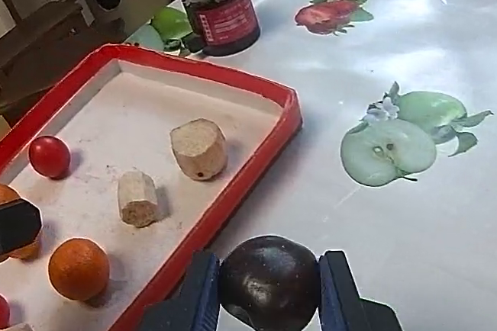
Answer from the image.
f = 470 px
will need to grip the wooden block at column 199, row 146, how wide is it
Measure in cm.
3.2 cm wide.
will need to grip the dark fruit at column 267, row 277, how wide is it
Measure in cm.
2.7 cm wide.
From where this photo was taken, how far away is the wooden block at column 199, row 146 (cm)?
28.1 cm from the camera.
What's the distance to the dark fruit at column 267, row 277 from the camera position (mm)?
Its depth is about 115 mm.
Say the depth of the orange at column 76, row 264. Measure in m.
The orange at column 76, row 264 sits about 0.239 m away.
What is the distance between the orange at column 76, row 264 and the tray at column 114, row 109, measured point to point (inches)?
Looks like 6.6 in.
